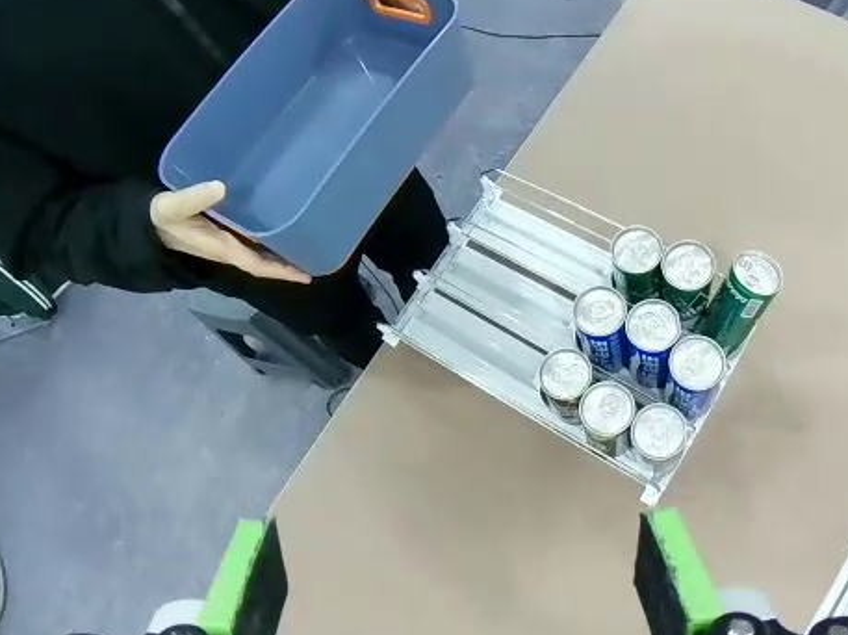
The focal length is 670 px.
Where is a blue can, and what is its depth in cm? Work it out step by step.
Location: (600, 309)
Edges: (576, 330), (624, 330)
Span in the image = 624 - 576 = 48 px
Physical span ≈ 4.5 cm
Distance from the camera = focal length · physical span / span in the image = 670 · 4.5 / 48 = 62.8 cm
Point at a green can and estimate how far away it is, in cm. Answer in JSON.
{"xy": [748, 290], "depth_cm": 58.1}
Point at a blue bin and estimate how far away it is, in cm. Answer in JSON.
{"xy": [329, 110], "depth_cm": 65.1}
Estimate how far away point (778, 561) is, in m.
0.619
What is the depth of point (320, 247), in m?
0.552
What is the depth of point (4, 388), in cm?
215.0
